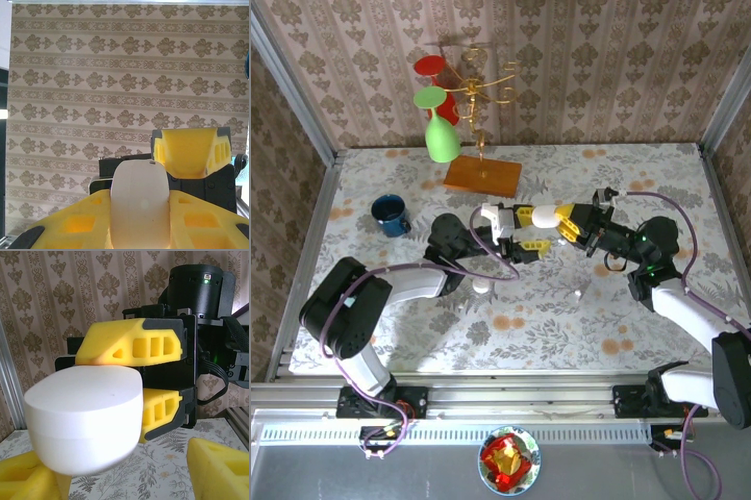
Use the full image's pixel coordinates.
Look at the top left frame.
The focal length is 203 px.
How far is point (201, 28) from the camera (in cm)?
74.8
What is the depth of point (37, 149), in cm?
84.4
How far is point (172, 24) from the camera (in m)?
0.759
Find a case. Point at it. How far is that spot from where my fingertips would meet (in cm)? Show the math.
Where the fingertips would meet: pixel (140, 201), depth ≈ 9.3 cm
Case: pixel (140, 205), depth ≈ 8.1 cm
Forward = object depth − fingertip depth = 8.1 − 9.3 = -1.2 cm
Right of the fingertips ≈ 0.0 cm
Down from the fingertips ≈ -0.3 cm
Distance = √(forward² + right² + down²) = √((-1.2)² + 0.0² + (-0.3)²) = 1.2 cm
